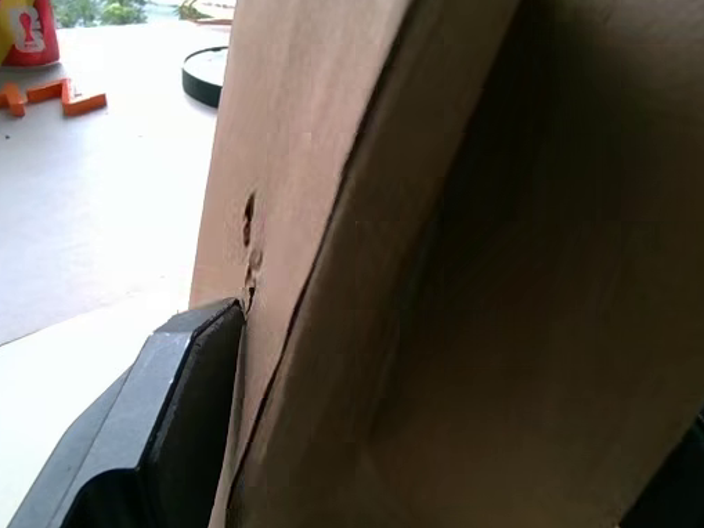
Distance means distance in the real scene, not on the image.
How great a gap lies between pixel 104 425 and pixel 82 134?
0.332 metres

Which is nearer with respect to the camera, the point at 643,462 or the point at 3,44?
the point at 643,462

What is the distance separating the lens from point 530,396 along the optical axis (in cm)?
6.6

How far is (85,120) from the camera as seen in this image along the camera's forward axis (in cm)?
36.4

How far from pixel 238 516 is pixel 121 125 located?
344 millimetres

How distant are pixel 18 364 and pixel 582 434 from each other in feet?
0.610

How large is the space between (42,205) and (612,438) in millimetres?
284

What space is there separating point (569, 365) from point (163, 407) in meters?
0.048

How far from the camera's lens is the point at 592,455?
64mm

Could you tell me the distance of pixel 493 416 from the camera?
0.227ft

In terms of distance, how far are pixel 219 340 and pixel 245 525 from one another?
0.087 feet

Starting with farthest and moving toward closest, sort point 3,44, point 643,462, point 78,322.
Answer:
point 3,44, point 78,322, point 643,462

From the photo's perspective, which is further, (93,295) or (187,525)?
(93,295)

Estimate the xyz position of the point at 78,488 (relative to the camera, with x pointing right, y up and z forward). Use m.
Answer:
(-0.029, -0.024, 0.057)

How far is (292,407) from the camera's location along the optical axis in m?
0.066

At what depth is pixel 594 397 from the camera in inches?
2.43

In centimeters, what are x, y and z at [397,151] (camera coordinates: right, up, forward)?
(0.5, 1.1, 5.6)

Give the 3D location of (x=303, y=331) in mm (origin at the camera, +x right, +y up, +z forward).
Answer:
(-6, -8, 62)

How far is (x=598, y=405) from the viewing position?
0.062 m

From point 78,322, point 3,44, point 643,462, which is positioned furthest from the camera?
point 3,44

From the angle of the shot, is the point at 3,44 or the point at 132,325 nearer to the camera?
the point at 132,325

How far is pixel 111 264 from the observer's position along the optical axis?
235mm

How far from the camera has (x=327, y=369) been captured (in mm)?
65
